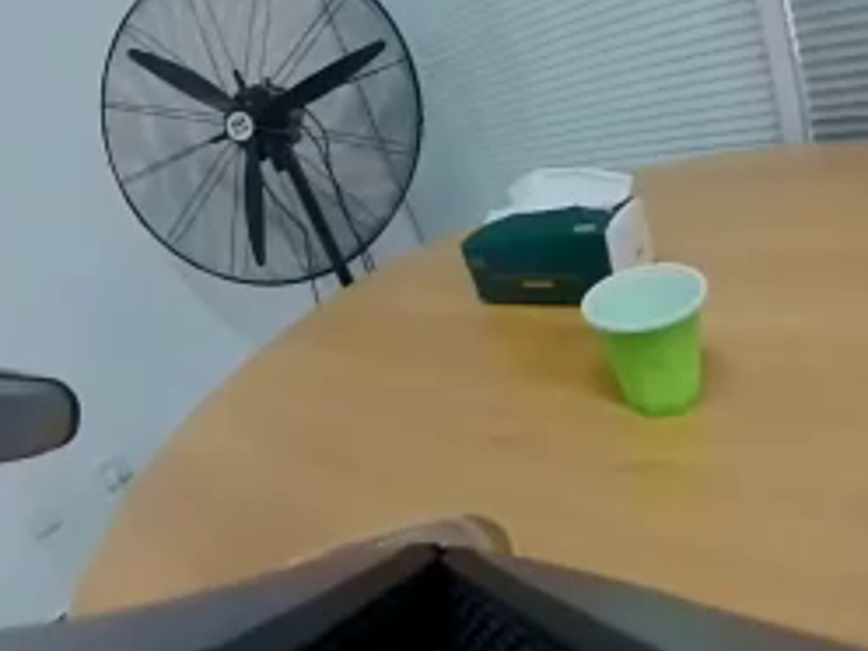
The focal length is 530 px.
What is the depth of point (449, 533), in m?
0.228
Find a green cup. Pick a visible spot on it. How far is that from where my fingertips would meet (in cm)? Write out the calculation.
Where the fingertips would meet: at (409, 542), depth ≈ 10.7 cm
Green cup: at (645, 341), depth ≈ 28.1 cm
Ahead = object depth − fingertip depth = 28.1 − 10.7 = 17.4 cm
Right of the fingertips ≈ 12.0 cm
Down from the fingertips ≈ -2.7 cm
Straight-line distance = √(ahead² + right² + down²) = √(17.4² + 12.0² + (-2.7)²) = 21.3 cm
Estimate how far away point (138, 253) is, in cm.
131.1
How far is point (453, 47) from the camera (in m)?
1.101
